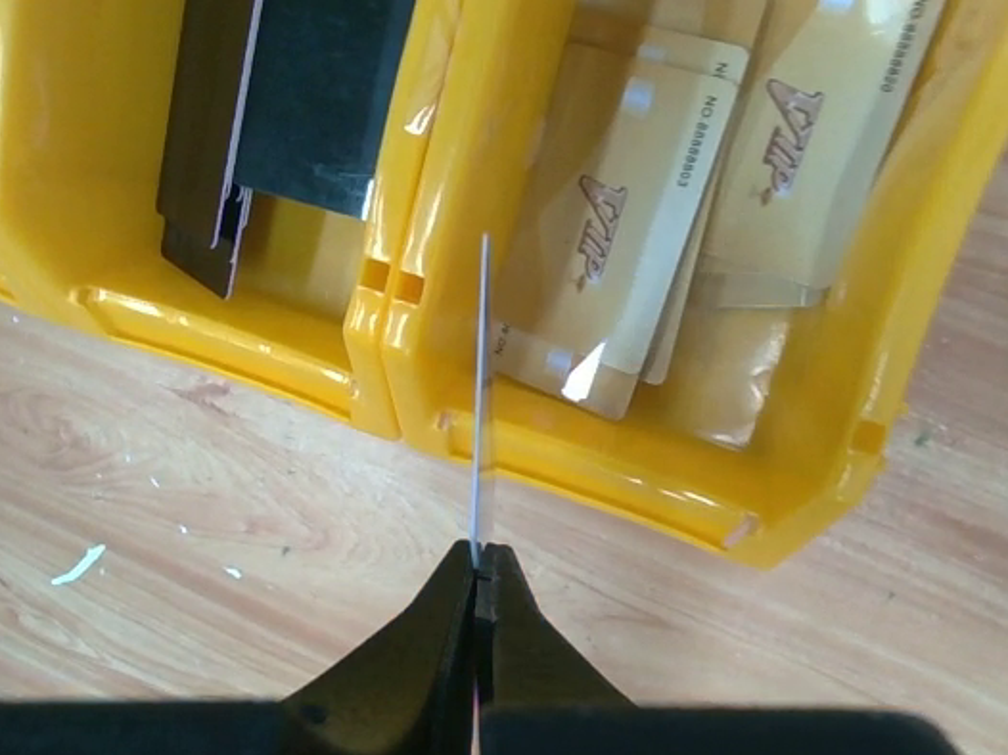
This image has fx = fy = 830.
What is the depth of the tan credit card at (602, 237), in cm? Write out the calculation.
Physical size ~ 9.8 cm
Edge pixels: (557, 392), (653, 63)
Apparent size = sqrt((653 - 557)**2 + (392 - 63)**2) = 343 px
Depth = focal length * physical size / apparent size = 830 * 9.8 / 343 = 23.7 cm
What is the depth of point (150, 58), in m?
0.25
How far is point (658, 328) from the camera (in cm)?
24.7
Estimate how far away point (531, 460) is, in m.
0.24
